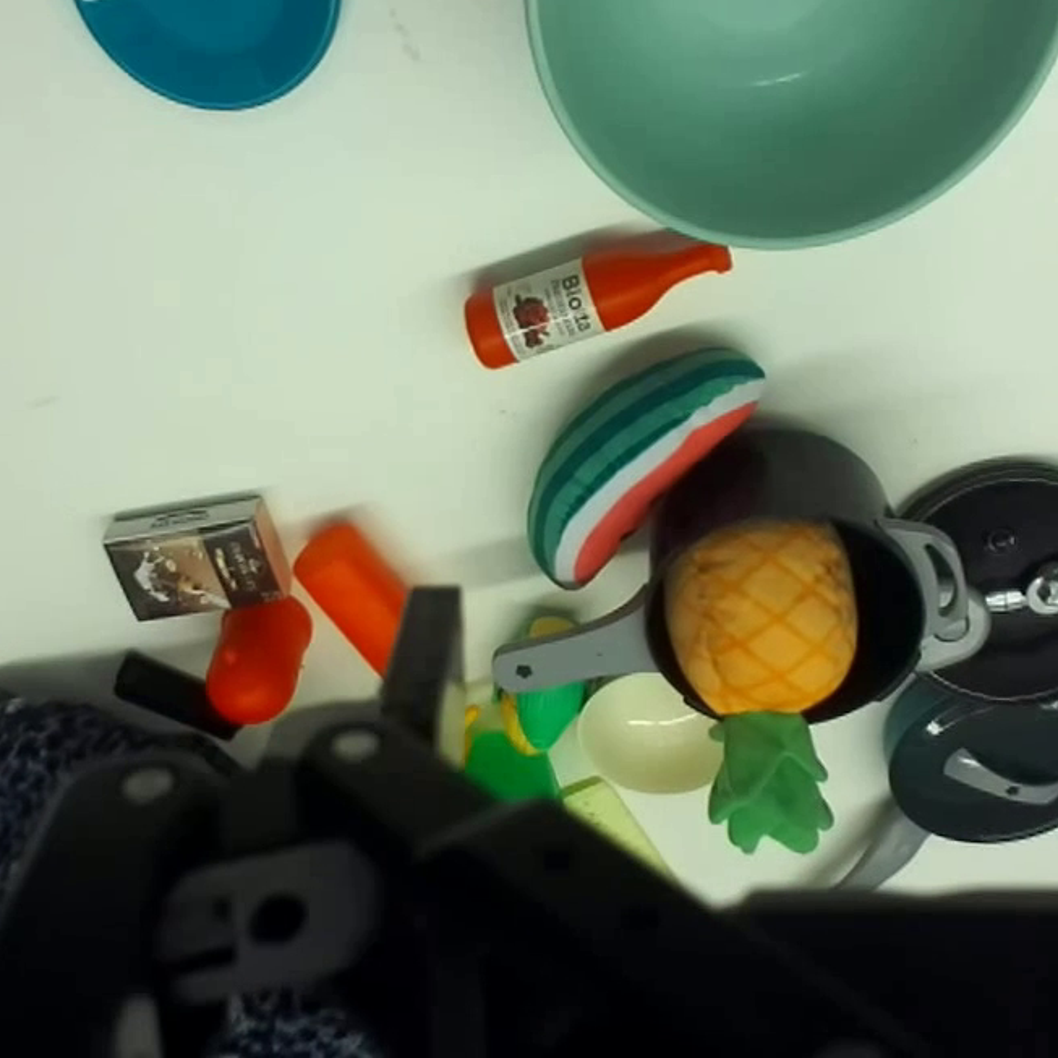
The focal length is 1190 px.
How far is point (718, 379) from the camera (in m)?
0.49
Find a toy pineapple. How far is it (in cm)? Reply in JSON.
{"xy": [762, 616], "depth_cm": 48.4}
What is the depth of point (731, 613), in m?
0.49
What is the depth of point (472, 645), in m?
0.61
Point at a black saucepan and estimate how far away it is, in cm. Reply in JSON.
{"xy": [778, 475], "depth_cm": 49.7}
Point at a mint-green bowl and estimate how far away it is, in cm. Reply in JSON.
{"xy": [802, 70], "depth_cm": 43.6}
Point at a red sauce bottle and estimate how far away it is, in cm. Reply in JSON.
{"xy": [624, 289], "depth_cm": 47.6}
